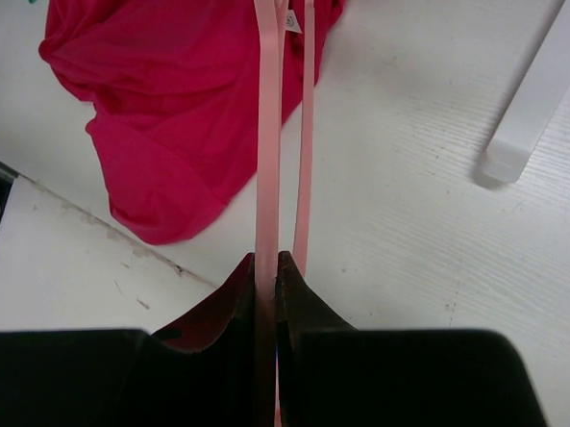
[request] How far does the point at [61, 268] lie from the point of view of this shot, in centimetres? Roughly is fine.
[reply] About 44 cm.
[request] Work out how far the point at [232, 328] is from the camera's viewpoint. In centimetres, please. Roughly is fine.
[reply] 8 cm from the camera.
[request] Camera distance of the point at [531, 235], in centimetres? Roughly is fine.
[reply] Approximately 29 cm.
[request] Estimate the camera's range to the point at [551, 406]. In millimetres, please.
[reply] 287 mm.
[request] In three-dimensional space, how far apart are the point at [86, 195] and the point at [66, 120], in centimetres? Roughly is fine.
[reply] Estimated: 9 cm.
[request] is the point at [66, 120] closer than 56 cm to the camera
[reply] yes
